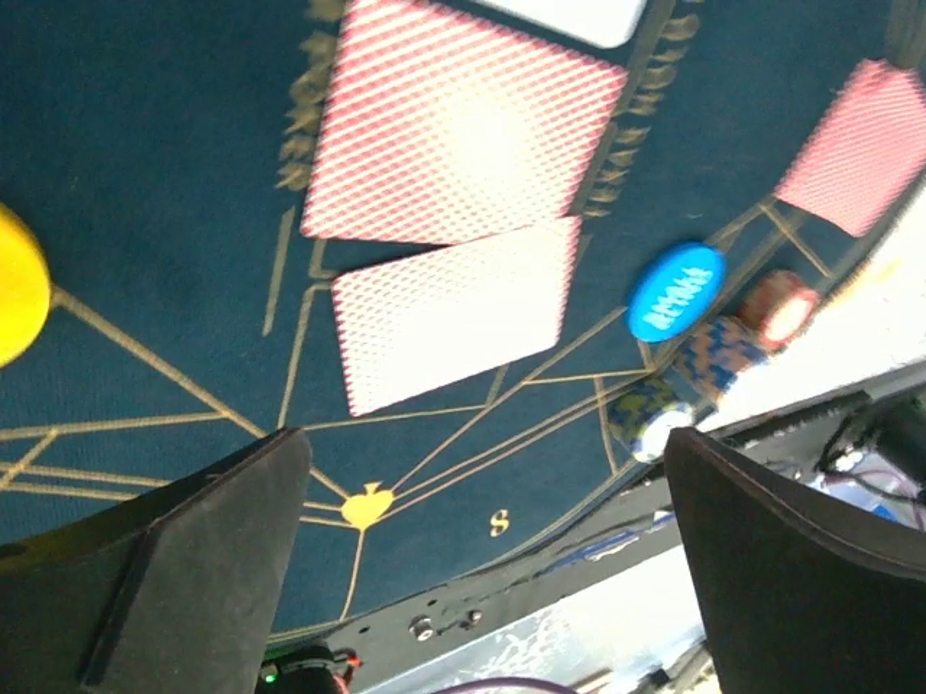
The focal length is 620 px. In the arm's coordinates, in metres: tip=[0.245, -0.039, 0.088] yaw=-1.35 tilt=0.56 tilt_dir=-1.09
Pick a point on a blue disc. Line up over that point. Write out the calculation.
Blue disc: at (682, 282)
Going straight down, the gripper lands at: (375, 283)
Gap right in the picture ~ 0.135 m
Gap up in the picture ~ -0.047 m
Picture right, in the arm's axes = (cos(yaw), sin(yaw)) = (cos(-1.35), sin(-1.35)) = (0.219, -0.976)
Picture up, in the arm's axes = (-sin(yaw), cos(yaw)) = (0.976, 0.219)
Move = gap right * picture right + gap up * picture up = 0.135 * (0.219, -0.976) + (-0.047) * (0.976, 0.219) = (-0.016, -0.142) m
New position = tip + move = (0.245, -0.039) + (-0.016, -0.142) = (0.229, -0.181) m
Distance to move = sqrt((-0.016)**2 + (-0.142)**2) = 0.143 m
Lined up to begin with (within 0.02 m)? 0.143 >= 0.02, so no
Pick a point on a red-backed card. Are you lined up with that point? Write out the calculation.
Red-backed card: at (468, 107)
Going straight down, the gripper lands at: (375, 283)
Gap right in the picture ~ 0.034 m
Gap up in the picture ~ 0.049 m
Picture right, in the arm's axes = (cos(yaw), sin(yaw)) = (cos(-1.35), sin(-1.35)) = (0.219, -0.976)
Picture up, in the arm's axes = (-sin(yaw), cos(yaw)) = (0.976, 0.219)
Move = gap right * picture right + gap up * picture up = 0.034 * (0.219, -0.976) + 0.049 * (0.976, 0.219) = (0.055, -0.022) m
New position = tip + move = (0.245, -0.039) + (0.055, -0.022) = (0.300, -0.061) m
Distance to move = sqrt(0.055**2 + (-0.022)**2) = 0.059 m
Lined up (within 0.02 m)? 0.059 >= 0.02, so no
